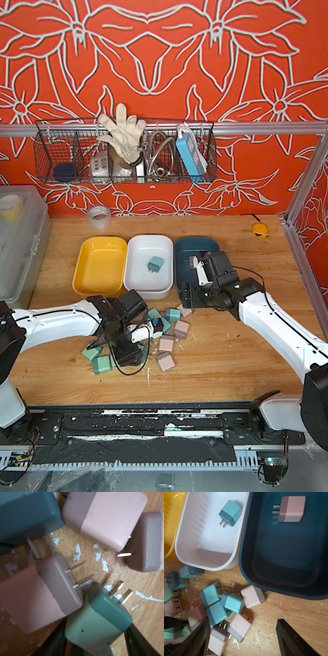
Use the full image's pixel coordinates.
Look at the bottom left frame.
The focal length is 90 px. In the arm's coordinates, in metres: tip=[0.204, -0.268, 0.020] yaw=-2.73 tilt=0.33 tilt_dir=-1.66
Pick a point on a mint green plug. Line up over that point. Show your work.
Mint green plug: at (90, 628)
Where the gripper would land: (94, 620)
Gap right in the picture ≈ -0.007 m
Gap up in the picture ≈ 0.013 m, after correcting for the viewing angle (in raw pixels, the point is below the landing spot)
Picture right, in the arm's axes = (cos(yaw), sin(yaw)) = (cos(-2.73), sin(-2.73)) = (-0.916, -0.400)
Picture up, in the arm's axes = (-sin(yaw), cos(yaw)) = (0.400, -0.916)
Move = gap right × picture right + gap up × picture up = -0.007 × (-0.916, -0.400) + 0.013 × (0.400, -0.916) = (0.012, -0.009) m
Goal = tip + move = (0.204, -0.268) + (0.012, -0.009) = (0.216, -0.277) m
Length of the move = √(0.012² + (-0.009)²) = 0.015 m
Lined up to begin with (within 0.02 m)? 0.015 < 0.02, so yes
